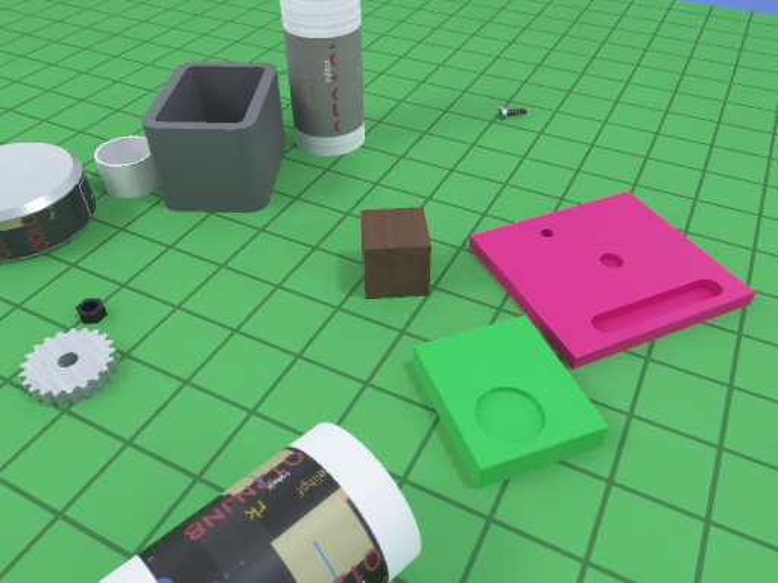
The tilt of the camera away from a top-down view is 48 degrees.
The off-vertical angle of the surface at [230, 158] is 0 degrees.
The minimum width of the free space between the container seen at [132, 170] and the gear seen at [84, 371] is 13 centimetres.
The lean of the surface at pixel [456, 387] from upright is 90 degrees.
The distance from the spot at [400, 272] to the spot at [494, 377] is 8 centimetres.
